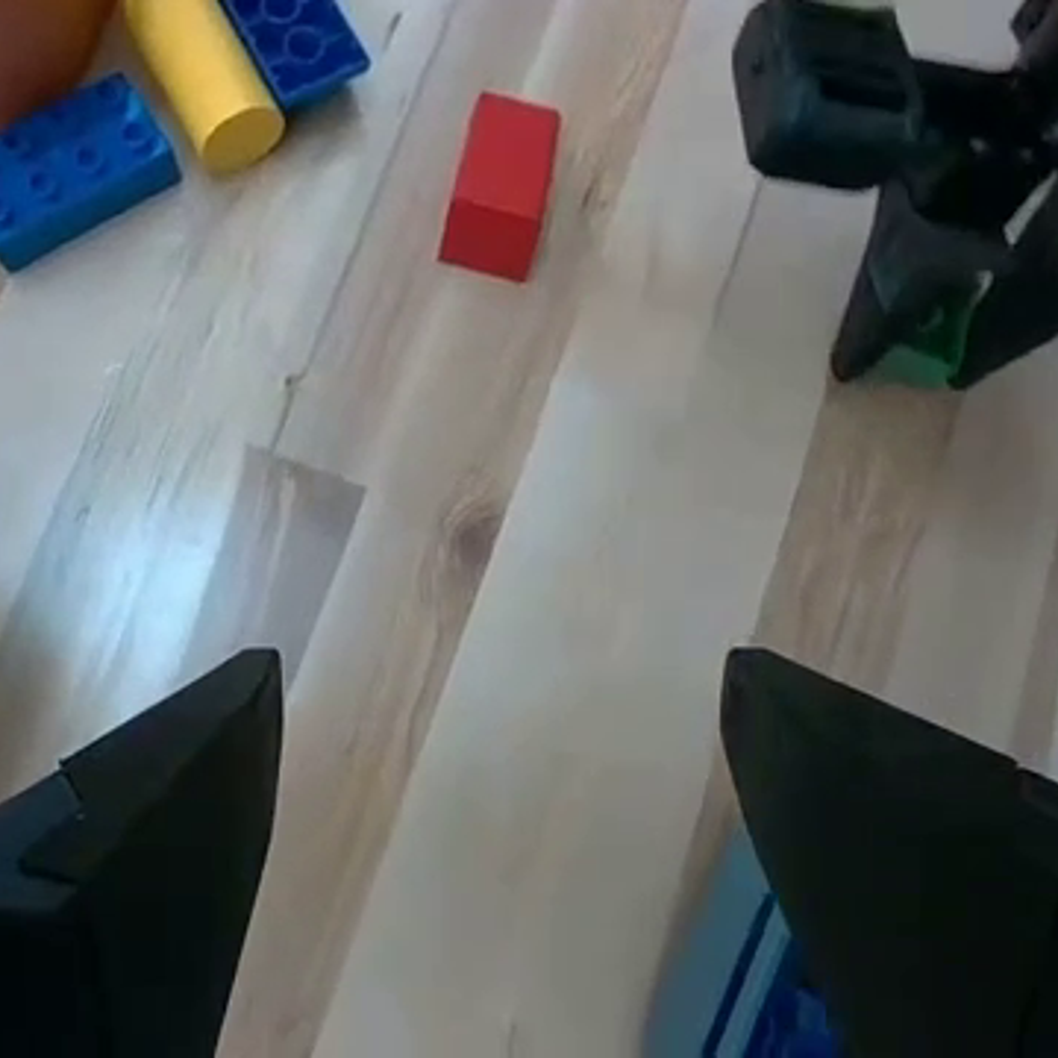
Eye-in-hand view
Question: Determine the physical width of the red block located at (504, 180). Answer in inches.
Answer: ~1.1 inches

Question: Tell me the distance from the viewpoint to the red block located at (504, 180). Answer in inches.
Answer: ~11.8 inches

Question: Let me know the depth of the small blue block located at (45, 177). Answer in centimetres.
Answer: ~28.7 centimetres

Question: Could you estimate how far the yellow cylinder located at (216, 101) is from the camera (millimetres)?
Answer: ~287 millimetres

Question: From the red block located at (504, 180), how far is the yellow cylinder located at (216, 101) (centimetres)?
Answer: ~9.1 centimetres

